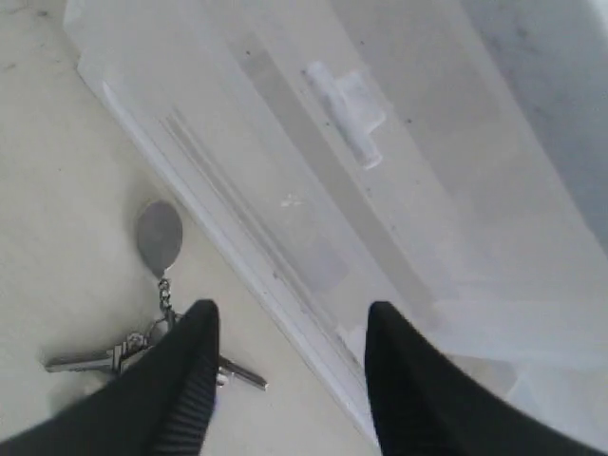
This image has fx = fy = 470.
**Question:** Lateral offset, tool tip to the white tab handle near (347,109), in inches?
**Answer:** 0.5 to the right

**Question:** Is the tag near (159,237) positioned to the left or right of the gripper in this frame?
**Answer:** left

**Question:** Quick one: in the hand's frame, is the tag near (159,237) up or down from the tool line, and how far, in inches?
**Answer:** 1.4 down

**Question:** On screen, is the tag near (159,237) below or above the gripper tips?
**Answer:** Above.

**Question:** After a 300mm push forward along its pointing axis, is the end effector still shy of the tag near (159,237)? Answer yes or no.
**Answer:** No.

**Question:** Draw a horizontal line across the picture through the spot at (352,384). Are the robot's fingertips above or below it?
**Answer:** Above.

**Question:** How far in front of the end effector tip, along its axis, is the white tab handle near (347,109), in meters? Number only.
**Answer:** 0.014

